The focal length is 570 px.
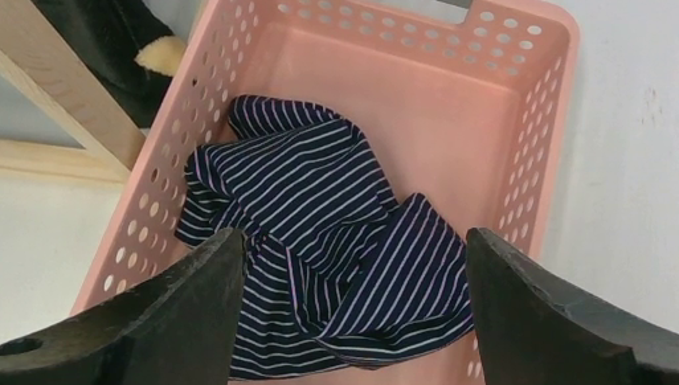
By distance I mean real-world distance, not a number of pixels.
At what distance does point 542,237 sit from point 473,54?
0.482 feet

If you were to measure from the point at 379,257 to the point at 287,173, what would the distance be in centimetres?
6.7

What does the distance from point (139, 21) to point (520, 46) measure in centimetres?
24.1

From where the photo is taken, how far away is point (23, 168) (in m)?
0.381

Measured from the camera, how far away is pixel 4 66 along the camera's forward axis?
0.655 feet

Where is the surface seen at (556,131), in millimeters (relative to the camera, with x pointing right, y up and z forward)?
(117, 33, 302)

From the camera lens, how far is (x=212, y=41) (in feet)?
1.095

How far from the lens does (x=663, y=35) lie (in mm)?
415

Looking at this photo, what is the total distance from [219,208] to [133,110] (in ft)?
0.283

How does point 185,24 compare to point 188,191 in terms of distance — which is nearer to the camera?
point 188,191

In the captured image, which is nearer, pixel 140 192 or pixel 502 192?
pixel 140 192

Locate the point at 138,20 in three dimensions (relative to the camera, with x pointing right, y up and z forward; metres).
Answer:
(-0.126, 0.109, 0.361)

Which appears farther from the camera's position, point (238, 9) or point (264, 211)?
point (238, 9)

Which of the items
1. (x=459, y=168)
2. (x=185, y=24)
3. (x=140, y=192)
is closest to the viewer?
(x=140, y=192)

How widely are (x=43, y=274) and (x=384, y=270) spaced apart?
0.216 meters

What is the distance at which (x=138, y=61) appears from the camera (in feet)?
1.154

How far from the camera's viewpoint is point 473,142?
0.387 metres

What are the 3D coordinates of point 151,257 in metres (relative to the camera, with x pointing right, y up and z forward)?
(-0.107, -0.037, 0.332)

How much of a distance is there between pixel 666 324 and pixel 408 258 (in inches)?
7.12

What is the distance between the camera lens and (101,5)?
0.332 m

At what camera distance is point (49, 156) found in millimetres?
382

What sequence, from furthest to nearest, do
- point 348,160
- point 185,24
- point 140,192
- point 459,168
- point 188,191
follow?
point 185,24 → point 459,168 → point 188,191 → point 348,160 → point 140,192

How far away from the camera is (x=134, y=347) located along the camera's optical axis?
0.079 meters
